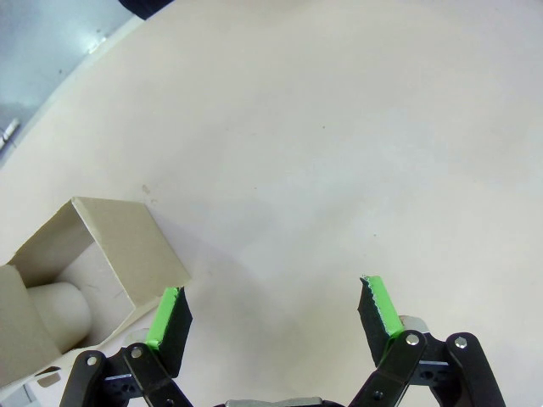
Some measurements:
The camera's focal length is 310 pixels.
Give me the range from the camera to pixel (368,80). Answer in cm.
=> The depth is 24.0 cm.
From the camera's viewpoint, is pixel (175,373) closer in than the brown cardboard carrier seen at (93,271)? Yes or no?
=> yes
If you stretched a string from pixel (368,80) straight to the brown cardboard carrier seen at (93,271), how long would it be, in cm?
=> They're about 30.9 cm apart.
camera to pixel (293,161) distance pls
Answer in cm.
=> Maybe 24.4 cm.
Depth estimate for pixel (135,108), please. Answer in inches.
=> It's about 10.5 in away.
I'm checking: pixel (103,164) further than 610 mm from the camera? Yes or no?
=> no
